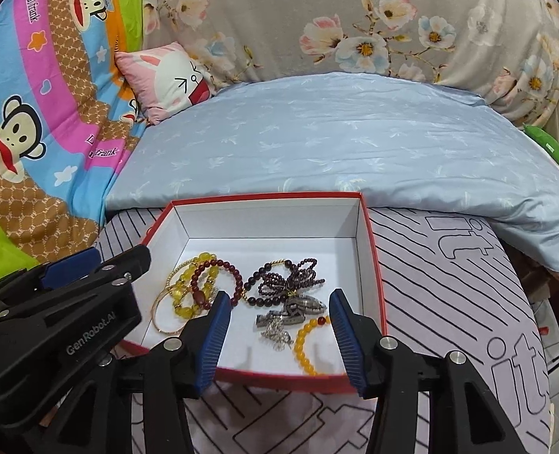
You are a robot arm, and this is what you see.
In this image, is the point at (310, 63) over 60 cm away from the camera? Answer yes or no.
yes

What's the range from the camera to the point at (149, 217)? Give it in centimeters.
about 37.2 cm

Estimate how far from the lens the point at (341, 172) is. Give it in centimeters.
about 33.4 cm

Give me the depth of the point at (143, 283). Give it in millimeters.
about 225 mm

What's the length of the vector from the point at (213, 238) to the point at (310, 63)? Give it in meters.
about 0.893 m

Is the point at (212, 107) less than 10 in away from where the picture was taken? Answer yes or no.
no

